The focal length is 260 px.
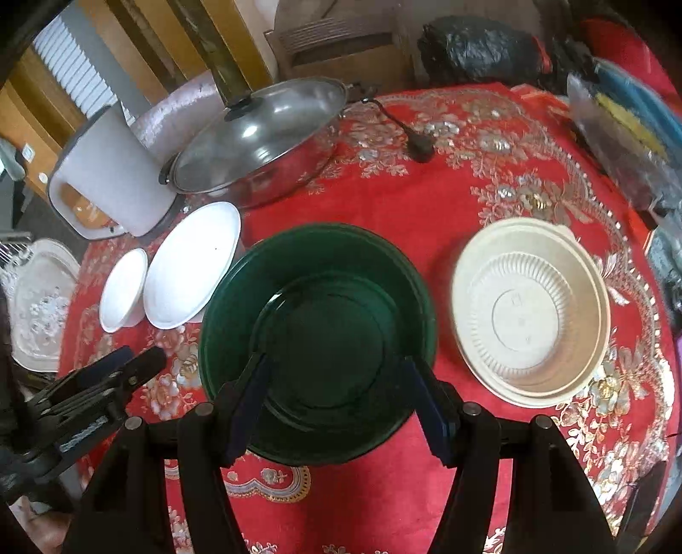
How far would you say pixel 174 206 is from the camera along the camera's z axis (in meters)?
0.372

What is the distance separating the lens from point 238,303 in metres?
0.212

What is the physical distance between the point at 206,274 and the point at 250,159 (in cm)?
21.4

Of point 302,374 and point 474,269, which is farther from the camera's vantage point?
point 302,374

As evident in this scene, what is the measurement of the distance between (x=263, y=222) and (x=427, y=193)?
193mm

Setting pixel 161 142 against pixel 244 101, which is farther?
pixel 161 142

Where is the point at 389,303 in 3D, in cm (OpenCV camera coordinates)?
(4.2, 1.2, 21.2)

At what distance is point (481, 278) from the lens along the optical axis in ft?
0.644

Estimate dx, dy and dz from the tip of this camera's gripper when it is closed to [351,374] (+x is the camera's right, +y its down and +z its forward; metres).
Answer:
(0.010, 0.033, 0.075)

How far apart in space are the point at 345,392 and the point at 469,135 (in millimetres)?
352

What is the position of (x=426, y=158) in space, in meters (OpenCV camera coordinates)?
(0.103, -0.154, 0.271)

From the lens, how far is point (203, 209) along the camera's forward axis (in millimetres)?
267

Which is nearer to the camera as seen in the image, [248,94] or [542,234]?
[542,234]

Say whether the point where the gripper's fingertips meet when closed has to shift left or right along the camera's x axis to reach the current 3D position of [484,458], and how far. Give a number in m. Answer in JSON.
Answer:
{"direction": "right", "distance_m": 0.038}

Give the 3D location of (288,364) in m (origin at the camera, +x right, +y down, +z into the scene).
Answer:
(-0.043, 0.066, 0.220)

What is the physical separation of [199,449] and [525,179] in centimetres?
36.2

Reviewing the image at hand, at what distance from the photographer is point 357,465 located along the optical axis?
0.174 metres

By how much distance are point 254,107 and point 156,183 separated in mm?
209

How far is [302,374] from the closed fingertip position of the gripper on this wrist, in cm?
9.7

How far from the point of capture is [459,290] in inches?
6.42

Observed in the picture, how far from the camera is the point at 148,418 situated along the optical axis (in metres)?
0.236

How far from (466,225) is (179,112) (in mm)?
912

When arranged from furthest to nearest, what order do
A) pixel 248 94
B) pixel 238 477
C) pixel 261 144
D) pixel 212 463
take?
1. pixel 261 144
2. pixel 248 94
3. pixel 238 477
4. pixel 212 463

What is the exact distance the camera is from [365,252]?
0.636ft

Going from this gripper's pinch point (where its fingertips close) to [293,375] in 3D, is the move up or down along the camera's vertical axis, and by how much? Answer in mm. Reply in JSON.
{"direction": "down", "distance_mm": 38}

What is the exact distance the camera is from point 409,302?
174 millimetres

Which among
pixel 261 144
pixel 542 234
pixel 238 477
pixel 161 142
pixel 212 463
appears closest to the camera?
pixel 212 463
